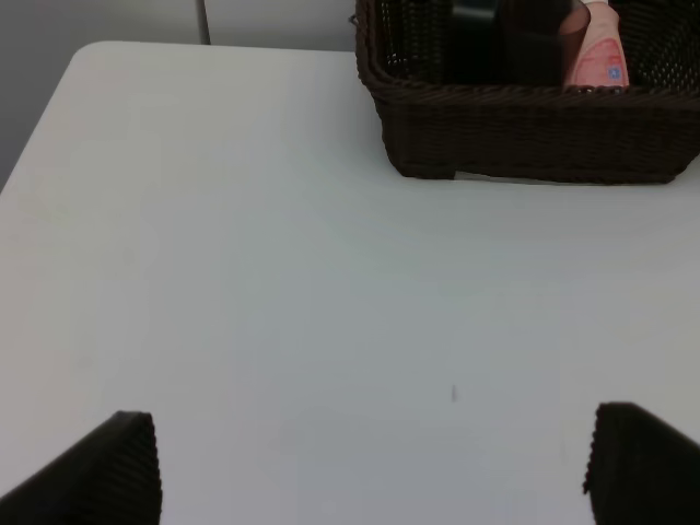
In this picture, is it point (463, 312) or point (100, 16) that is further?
point (100, 16)

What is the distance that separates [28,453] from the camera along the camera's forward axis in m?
0.385

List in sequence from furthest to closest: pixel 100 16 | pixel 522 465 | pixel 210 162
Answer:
pixel 100 16, pixel 210 162, pixel 522 465

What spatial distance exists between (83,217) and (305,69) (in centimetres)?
25.1

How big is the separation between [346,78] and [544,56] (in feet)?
0.604

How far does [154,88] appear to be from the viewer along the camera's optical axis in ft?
1.984

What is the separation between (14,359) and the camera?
16.69 inches

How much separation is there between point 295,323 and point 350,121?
21.7cm

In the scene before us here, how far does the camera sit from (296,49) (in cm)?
65.1

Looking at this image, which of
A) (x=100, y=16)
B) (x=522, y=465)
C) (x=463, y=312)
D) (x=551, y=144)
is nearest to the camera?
(x=522, y=465)

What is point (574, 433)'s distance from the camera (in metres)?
0.404

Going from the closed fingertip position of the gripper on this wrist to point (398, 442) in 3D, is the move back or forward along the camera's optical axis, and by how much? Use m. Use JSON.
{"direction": "forward", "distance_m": 0.272}

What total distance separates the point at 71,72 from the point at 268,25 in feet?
0.622

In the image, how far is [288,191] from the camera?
527 mm

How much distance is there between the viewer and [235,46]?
67.7 centimetres

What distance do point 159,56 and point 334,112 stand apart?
184 mm

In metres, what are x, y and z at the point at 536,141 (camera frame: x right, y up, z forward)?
(0.134, 0.093, 0.494)

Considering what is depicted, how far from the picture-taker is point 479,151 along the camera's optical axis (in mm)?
507

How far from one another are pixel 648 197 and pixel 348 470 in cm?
33.0

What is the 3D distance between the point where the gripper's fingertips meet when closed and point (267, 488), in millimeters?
275

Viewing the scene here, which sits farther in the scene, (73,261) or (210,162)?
(210,162)

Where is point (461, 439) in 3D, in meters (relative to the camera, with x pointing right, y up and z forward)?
(0.063, -0.103, 0.399)

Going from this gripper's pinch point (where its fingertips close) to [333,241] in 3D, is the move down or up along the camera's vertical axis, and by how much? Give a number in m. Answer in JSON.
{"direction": "up", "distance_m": 0.049}

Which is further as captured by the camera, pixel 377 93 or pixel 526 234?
pixel 526 234

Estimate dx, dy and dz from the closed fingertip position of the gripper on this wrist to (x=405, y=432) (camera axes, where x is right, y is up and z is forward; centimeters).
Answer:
(2.6, -7.0, 27.7)

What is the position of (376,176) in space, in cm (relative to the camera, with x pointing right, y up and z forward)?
(1.7, 7.4, 54.1)

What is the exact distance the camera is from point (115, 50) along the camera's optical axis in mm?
638
